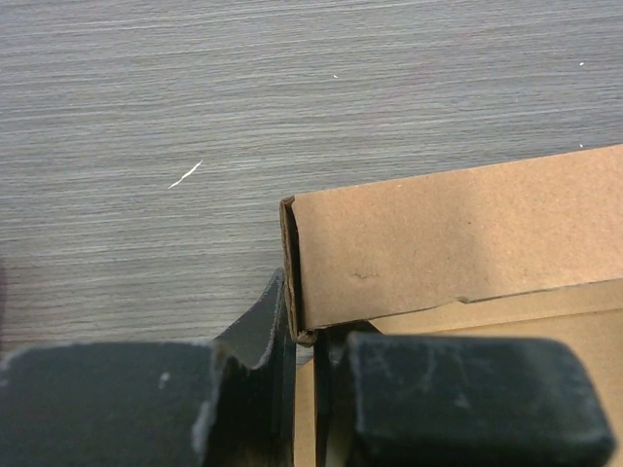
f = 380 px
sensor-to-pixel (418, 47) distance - 25 cm
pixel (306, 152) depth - 23 cm
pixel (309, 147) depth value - 23 cm
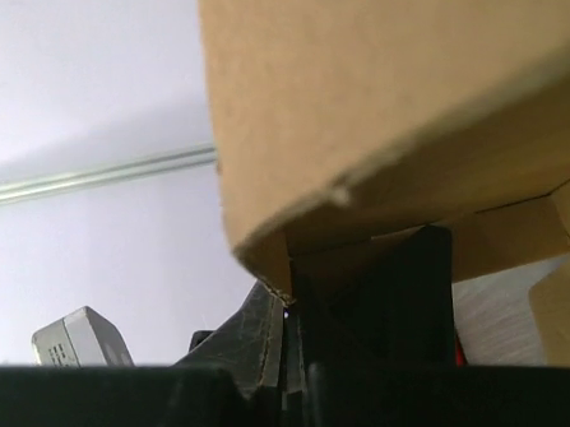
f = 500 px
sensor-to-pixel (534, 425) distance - 3 cm
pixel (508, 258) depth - 21 cm
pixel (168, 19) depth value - 61 cm
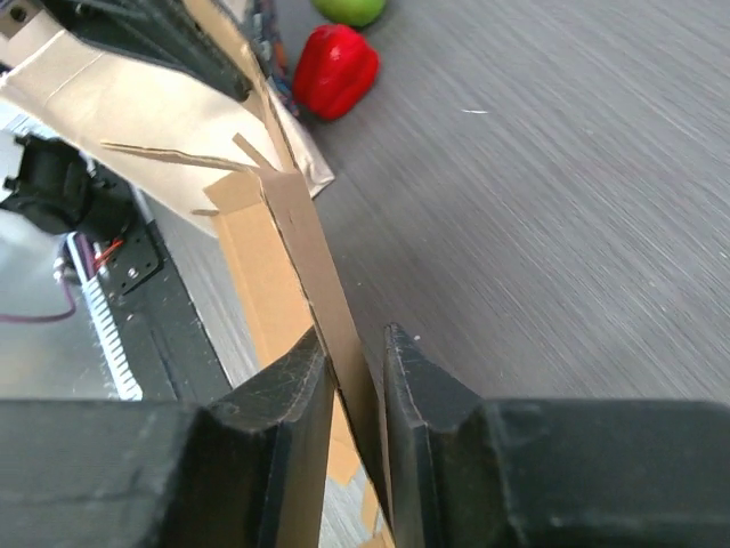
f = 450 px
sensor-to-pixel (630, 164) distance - 40 cm
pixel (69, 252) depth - 59 cm
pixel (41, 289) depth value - 59 cm
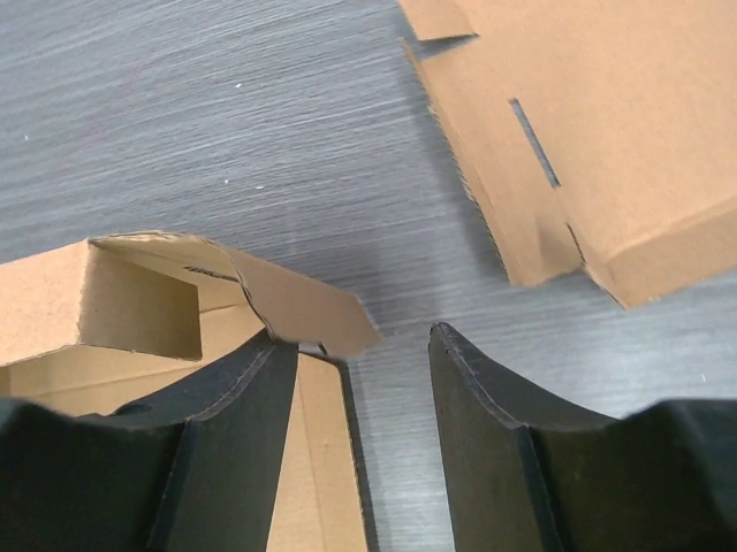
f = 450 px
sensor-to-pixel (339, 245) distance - 24 cm
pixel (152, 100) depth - 28 cm
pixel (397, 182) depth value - 24 cm
